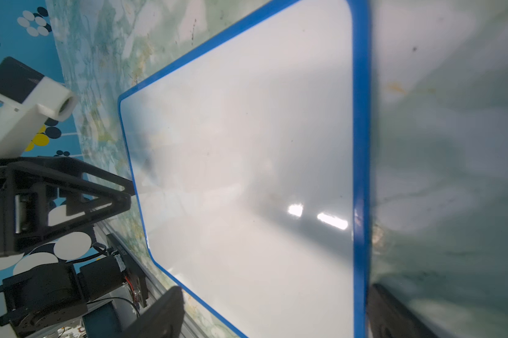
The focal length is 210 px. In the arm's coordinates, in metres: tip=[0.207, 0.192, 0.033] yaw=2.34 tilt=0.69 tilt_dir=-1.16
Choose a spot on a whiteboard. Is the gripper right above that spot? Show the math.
Whiteboard: at (245, 124)
Going straight down, the gripper lands at: (301, 265)
Error right in the image ≈ -0.041 m
Error up in the image ≈ 0.073 m
Image right, in the arm's axes = (cos(yaw), sin(yaw)) = (cos(2.34), sin(2.34)) = (-0.696, 0.718)
Image up, in the arm's axes = (-sin(yaw), cos(yaw)) = (-0.718, -0.696)
Move = error right × image right + error up × image up = -0.041 × (-0.696, 0.718) + 0.073 × (-0.718, -0.696) = (-0.024, -0.080) m
New position = tip + move = (0.207, 0.192) + (-0.024, -0.080) = (0.183, 0.112) m
Length of the move = √((-0.024)² + (-0.080)²) = 0.084 m
Lined up (within 0.02 m)? 0.084 ≥ 0.02, so no
